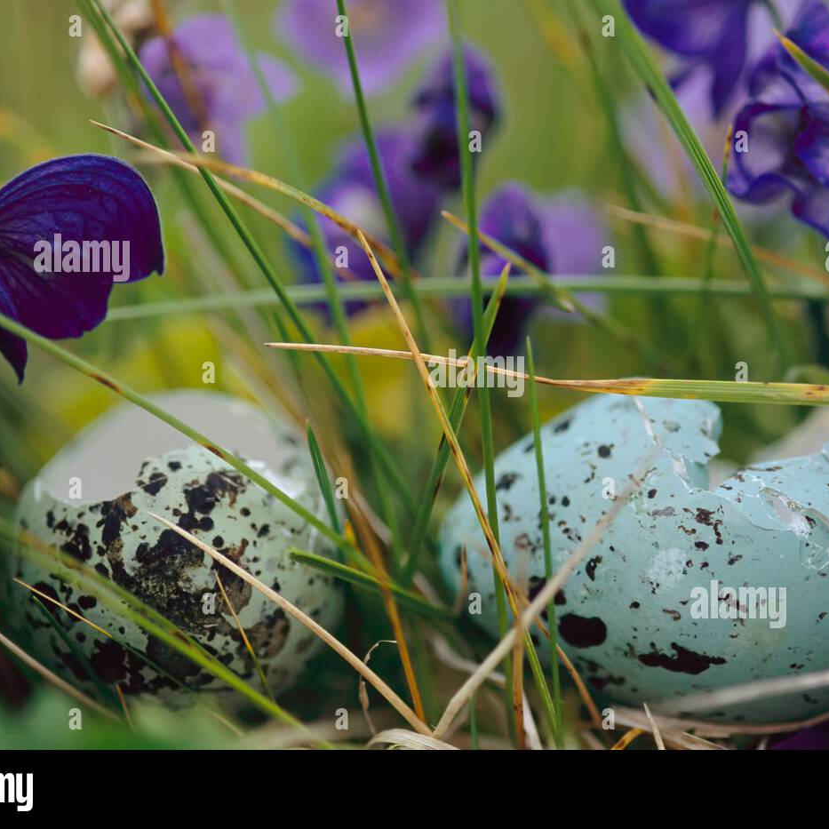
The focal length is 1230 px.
Going straight from the cracked eggshell at [714, 540] to the drooping purple flower at [368, 203] covers 89 mm.
In this image, the depth of the green grass blade at [546, 540] is roughly 124 mm.
Comparing the cracked eggshell at [714, 540] with the drooping purple flower at [368, 203], the nearer to the camera is the cracked eggshell.
From the lens, the flower petal at [59, 247] is about 128 mm away.
From the lens, the dry grass blade at [710, 389] is about 128 mm away.
The picture puts the surface at [583, 258] at a depth of 200 mm.
The depth gap between the surface at [624, 709] and the farther surface at [61, 98] is 103 mm.
The z-distance from the camera to the surface at [65, 289] is 130 mm.
